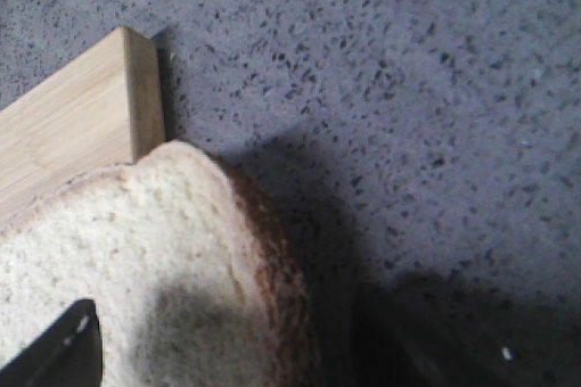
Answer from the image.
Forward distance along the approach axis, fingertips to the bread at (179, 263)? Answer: The forward distance from the fingertips along the tool axis to the bread is 1.8 centimeters.
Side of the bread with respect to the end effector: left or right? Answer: To line up with the bread, the gripper must shift left.
